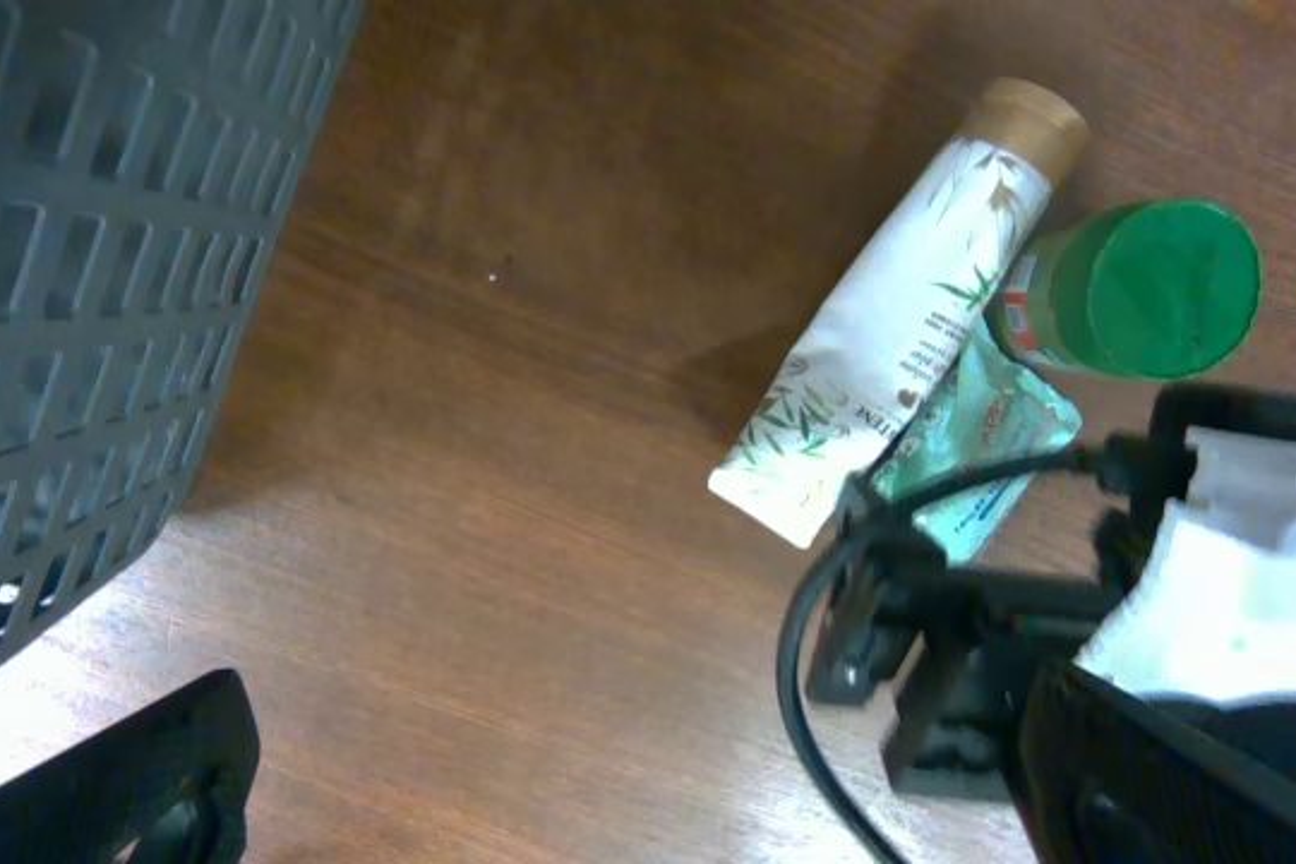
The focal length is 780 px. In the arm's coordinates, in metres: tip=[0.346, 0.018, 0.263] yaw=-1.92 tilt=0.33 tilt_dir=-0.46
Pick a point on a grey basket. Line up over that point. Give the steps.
Grey basket: at (97, 123)
Where the gripper would land: (621, 432)
Offset right in the picture ≈ -0.121 m
Offset up in the picture ≈ 0.092 m
Picture right, in the arm's axes = (cos(yaw), sin(yaw)) = (cos(-1.92), sin(-1.92)) = (-0.342, -0.940)
Picture up, in the arm's axes = (-sin(yaw), cos(yaw)) = (0.940, -0.342)
Move = offset right · picture right + offset up · picture up = -0.121 · (-0.342, -0.940) + 0.092 · (0.940, -0.342) = (0.128, 0.082) m
Target = tip + move = (0.346, 0.018) + (0.128, 0.082) = (0.474, 0.100) m
Length of the move = √(0.128² + 0.082²) = 0.152 m
Lined up before the move (within 0.02 m)? 0.152 ≥ 0.02, so no
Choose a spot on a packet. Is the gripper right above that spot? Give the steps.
Packet: at (992, 418)
Where the gripper would land: (621, 432)
Offset right in the picture ≈ 0.155 m
Offset up in the picture ≈ 0.012 m
Picture right, in the arm's axes = (cos(yaw), sin(yaw)) = (cos(-1.92), sin(-1.92)) = (-0.342, -0.940)
Picture up, in the arm's axes = (-sin(yaw), cos(yaw)) = (0.940, -0.342)
Move = offset right · picture right + offset up · picture up = 0.155 · (-0.342, -0.940) + 0.012 · (0.940, -0.342) = (-0.042, -0.150) m
Target = tip + move = (0.346, 0.018) + (-0.042, -0.150) = (0.304, -0.132) m
Length of the move = √((-0.042)² + (-0.150)²) = 0.156 m
Lined up (within 0.02 m)? 0.156 ≥ 0.02, so no
